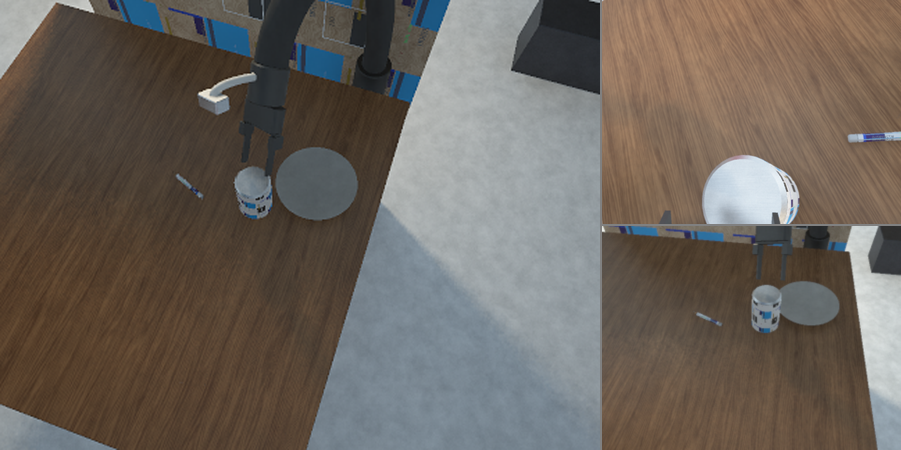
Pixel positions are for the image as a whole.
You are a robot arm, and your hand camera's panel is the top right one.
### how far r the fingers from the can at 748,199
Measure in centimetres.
Distance from the claw tips to the can at 748,199 is estimated at 3.8 centimetres.

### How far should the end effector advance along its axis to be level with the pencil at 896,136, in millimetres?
Looking down the gripper's axis, the fingertips are behind the pencil at 896,136 by 111 millimetres.

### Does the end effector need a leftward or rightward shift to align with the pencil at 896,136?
Horizontally, the pencil at 896,136 is offset from the gripper to the right.

